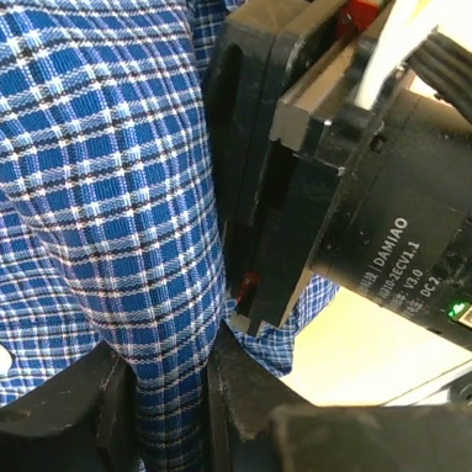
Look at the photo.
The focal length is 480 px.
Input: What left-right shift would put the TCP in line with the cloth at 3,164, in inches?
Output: Left 1.1 in.
